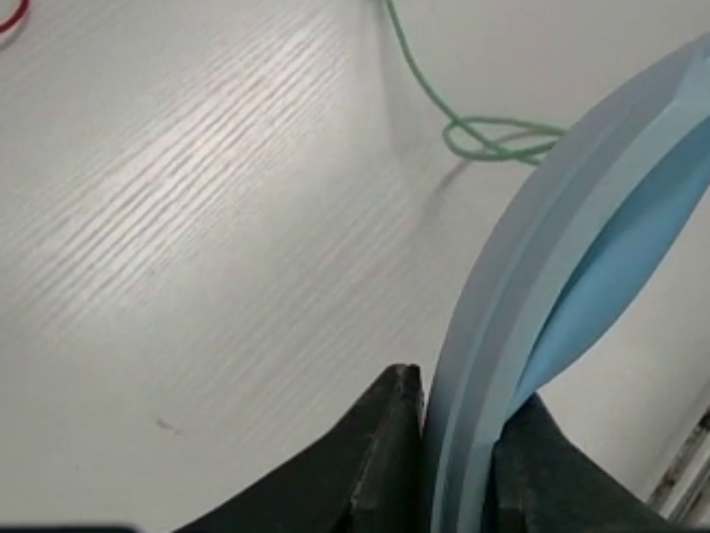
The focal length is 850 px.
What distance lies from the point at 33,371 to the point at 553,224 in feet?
1.014

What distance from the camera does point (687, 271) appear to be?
43.7cm

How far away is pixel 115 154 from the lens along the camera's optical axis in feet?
1.317

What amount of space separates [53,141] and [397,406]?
0.319m

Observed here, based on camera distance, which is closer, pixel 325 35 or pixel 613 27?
pixel 325 35

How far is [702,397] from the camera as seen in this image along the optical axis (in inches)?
16.55

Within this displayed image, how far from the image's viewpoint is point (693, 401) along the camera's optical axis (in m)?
0.419

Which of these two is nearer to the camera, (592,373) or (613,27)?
(592,373)

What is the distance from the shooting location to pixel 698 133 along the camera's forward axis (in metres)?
0.114

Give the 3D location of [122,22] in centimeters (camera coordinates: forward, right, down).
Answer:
(41.8, -10.7, -11.3)

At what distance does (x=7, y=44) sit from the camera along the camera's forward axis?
0.407 meters

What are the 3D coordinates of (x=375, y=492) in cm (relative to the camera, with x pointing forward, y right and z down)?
(9.0, 0.2, 2.4)

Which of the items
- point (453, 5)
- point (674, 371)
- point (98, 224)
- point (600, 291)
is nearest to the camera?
point (600, 291)

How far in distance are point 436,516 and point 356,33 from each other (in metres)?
0.358

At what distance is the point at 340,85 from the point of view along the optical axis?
42.8 cm

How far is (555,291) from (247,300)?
293 mm

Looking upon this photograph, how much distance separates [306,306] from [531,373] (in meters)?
0.285

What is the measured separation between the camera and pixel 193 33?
423 mm

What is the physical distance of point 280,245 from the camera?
0.403 meters

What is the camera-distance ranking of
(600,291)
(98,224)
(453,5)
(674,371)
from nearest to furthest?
(600,291) → (98,224) → (674,371) → (453,5)

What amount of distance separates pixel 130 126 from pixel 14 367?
0.117 m

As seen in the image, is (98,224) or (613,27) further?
(613,27)

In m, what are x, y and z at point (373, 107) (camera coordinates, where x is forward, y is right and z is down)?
(0.428, 0.010, -0.079)
